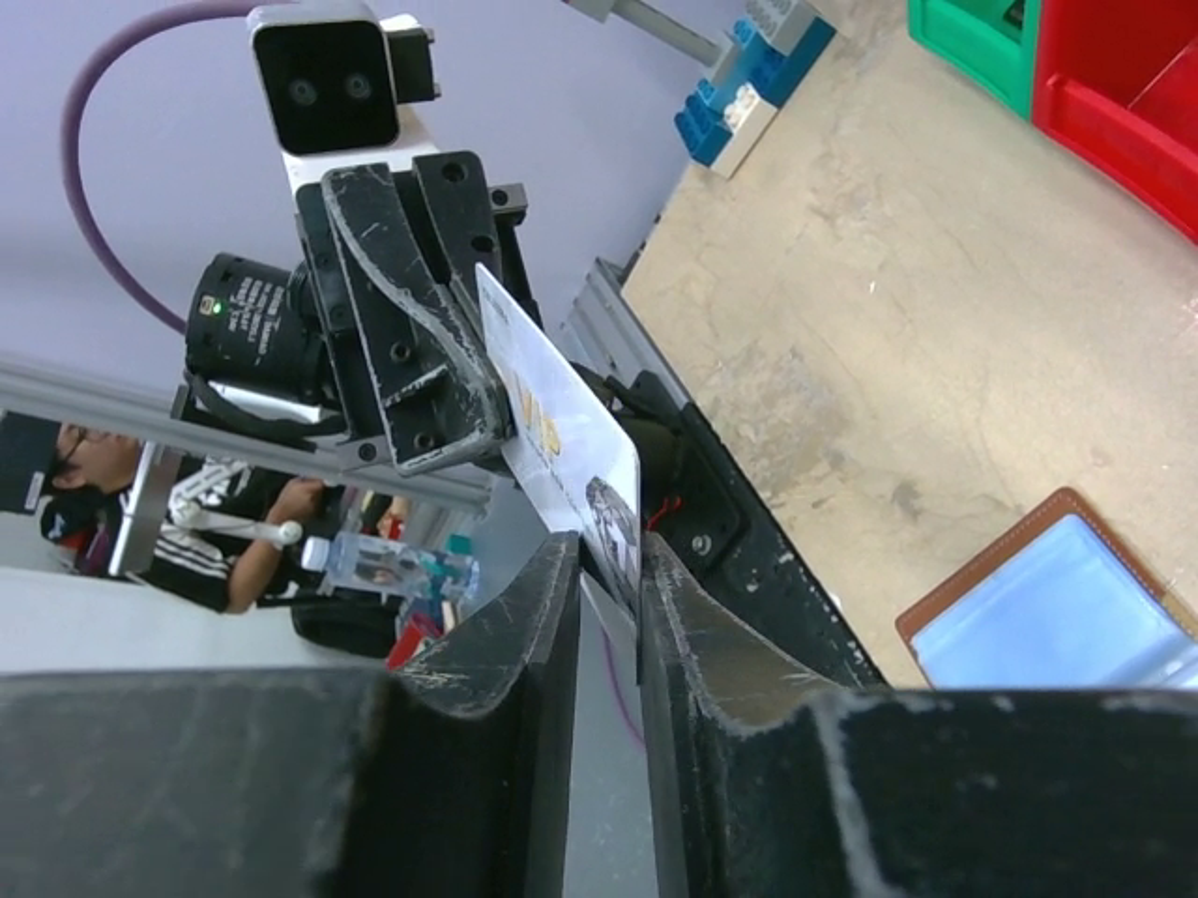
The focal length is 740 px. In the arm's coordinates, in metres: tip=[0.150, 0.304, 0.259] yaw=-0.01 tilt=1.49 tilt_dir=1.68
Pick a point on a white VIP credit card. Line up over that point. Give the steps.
White VIP credit card: at (575, 466)
Going straight down, the gripper lands at: (1172, 699)
Gap right in the picture ≈ 0.016 m, ignoring height (the point only appears left of the landing spot because of the viewpoint)
Gap up in the picture ≈ 0.006 m
Picture right, in the arm's axes = (cos(yaw), sin(yaw)) = (cos(-0.01), sin(-0.01)) = (1.000, -0.010)
Picture up, in the arm's axes = (-sin(yaw), cos(yaw)) = (0.010, 1.000)
Move = gap right × picture right + gap up × picture up = 0.016 × (1.000, -0.010) + 0.006 × (0.010, 1.000) = (0.016, 0.006) m
Goal = tip + move = (0.150, 0.304) + (0.016, 0.006) = (0.166, 0.310) m
Length of the move = √(0.016² + 0.006²) = 0.017 m
Lined up already (within 0.02 m)? 0.017 < 0.02, so yes
